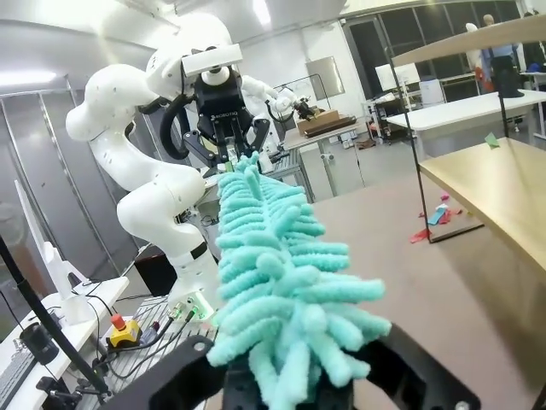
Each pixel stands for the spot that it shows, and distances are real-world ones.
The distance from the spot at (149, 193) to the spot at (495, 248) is 737 mm.
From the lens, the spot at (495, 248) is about 441 mm away.
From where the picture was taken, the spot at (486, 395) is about 232 mm away.
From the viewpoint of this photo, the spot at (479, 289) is 380 mm away.
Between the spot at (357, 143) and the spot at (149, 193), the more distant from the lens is the spot at (357, 143).
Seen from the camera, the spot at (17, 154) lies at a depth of 2630 mm.
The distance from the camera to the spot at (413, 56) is 359 mm.
